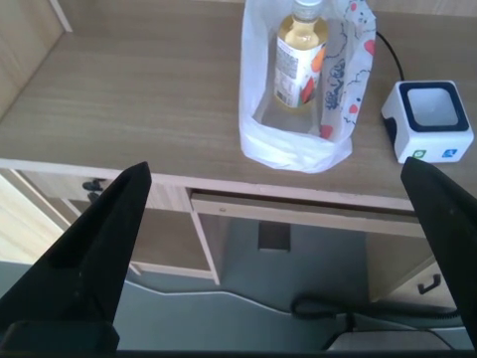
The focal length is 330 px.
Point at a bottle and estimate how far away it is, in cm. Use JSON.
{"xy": [302, 33], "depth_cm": 41.8}
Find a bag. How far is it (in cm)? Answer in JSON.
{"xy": [289, 150], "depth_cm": 40.2}
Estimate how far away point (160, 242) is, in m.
1.010
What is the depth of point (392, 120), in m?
0.476
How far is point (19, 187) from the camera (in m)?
0.583
